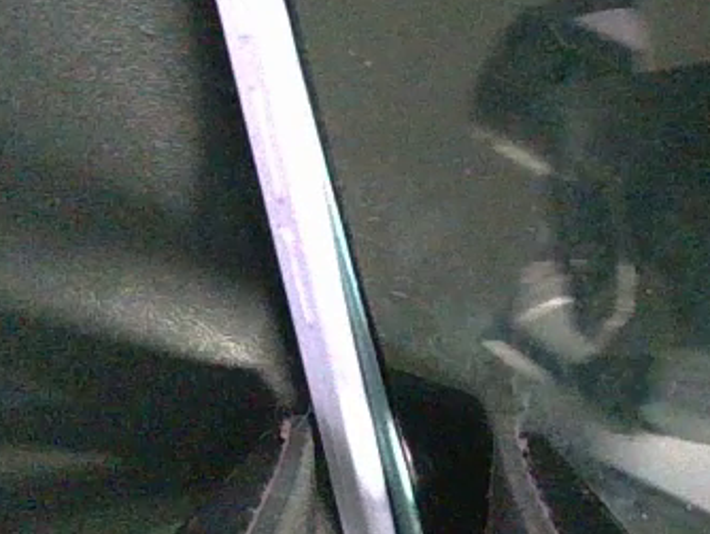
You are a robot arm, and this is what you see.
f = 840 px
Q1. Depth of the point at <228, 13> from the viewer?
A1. About 8.4 cm.

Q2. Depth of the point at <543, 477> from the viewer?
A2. About 7.9 cm.

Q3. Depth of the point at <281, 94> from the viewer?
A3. About 8.7 cm.

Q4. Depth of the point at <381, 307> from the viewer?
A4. About 9.8 cm.

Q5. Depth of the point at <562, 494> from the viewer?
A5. About 7.5 cm.

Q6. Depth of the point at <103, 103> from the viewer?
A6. About 8.6 cm.

